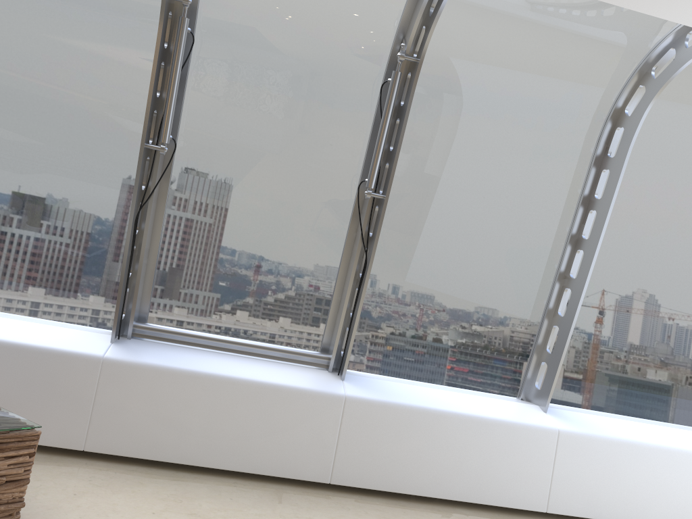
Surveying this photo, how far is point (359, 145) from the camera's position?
409 centimetres

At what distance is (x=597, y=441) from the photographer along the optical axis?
4229mm

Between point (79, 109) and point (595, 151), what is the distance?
11.5ft

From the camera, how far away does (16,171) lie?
387cm

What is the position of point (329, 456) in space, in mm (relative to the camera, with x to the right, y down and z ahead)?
(-108, 1281, 3898)

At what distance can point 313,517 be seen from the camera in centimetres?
339

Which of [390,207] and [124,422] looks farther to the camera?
[390,207]

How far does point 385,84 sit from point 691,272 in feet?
9.13

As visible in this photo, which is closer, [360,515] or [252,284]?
[360,515]

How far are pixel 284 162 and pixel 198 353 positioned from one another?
4.63ft

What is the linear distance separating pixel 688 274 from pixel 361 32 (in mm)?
3081

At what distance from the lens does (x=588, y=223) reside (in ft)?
14.4

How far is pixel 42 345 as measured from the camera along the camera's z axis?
3644 mm

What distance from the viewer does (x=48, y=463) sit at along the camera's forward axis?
136 inches

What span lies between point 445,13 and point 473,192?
121cm

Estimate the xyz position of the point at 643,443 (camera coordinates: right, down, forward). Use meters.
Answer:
(2.13, 1.32, 4.30)

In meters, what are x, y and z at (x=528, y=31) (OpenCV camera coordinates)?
(1.16, -1.45, 3.81)

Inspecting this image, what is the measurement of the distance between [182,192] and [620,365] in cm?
358

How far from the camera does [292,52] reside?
3.89 m

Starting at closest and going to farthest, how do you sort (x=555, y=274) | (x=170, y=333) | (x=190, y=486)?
1. (x=190, y=486)
2. (x=170, y=333)
3. (x=555, y=274)

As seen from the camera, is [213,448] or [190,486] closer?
[190,486]

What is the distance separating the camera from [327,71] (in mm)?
3949

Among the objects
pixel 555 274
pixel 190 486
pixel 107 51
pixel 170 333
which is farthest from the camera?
pixel 555 274
